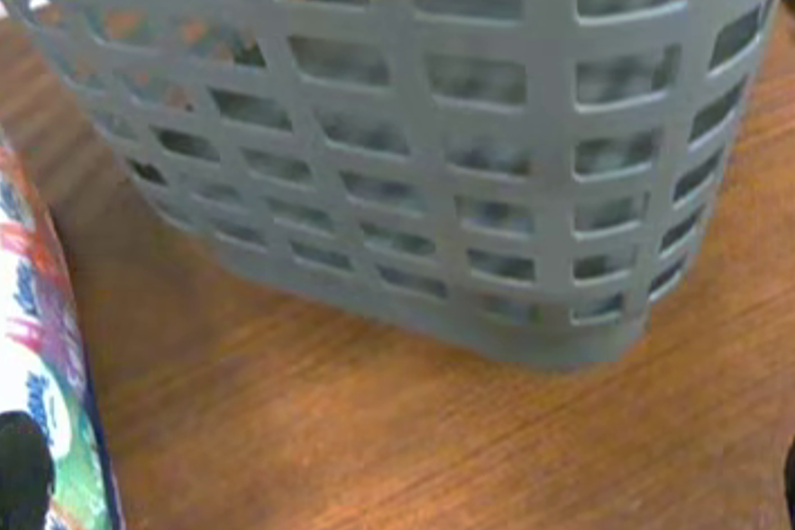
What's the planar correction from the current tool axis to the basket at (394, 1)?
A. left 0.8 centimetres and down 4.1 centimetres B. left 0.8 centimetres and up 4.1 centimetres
B.
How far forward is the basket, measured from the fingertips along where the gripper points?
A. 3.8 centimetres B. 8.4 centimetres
B.
